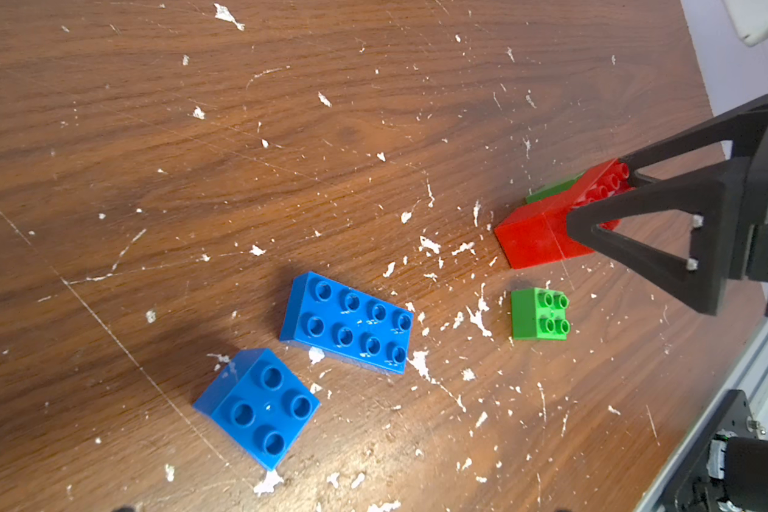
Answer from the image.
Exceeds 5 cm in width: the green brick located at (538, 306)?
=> no
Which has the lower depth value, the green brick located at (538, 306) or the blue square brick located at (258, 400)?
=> the blue square brick
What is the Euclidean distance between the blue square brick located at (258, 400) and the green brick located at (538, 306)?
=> about 20.6 cm
